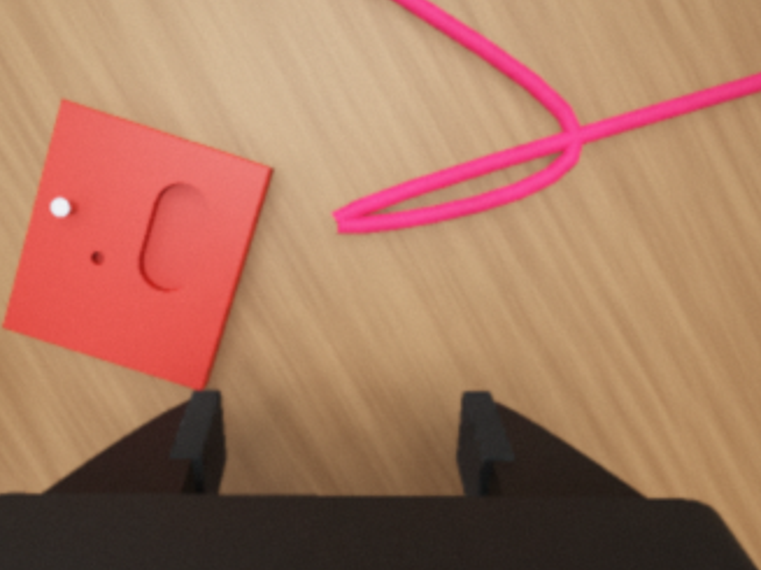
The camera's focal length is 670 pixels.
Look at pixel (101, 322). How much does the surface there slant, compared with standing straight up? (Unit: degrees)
90°

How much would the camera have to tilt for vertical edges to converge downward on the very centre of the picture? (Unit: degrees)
8°

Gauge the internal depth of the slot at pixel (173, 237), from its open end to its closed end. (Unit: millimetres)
6 millimeters

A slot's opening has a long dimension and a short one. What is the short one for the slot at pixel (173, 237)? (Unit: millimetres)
16 millimeters

